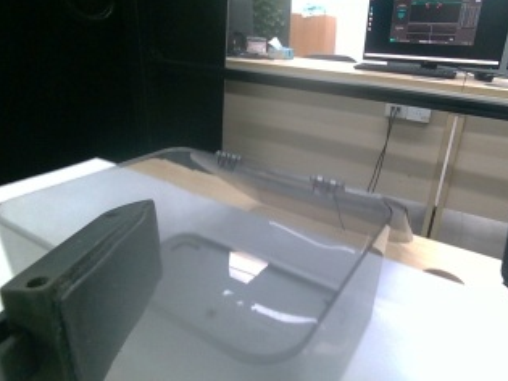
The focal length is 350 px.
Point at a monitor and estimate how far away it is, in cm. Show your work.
Position in the image: (429, 29)
Edges: (366, 30), (507, 30)
Size in the image = 507 - 366 = 141 px
Real size ≈ 58.6 cm
Depth = focal length × real size / size in the image = 350 × 58.6 / 141 = 145.5 cm
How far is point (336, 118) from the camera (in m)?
1.498
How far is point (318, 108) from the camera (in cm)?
151.9
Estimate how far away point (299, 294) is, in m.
0.309
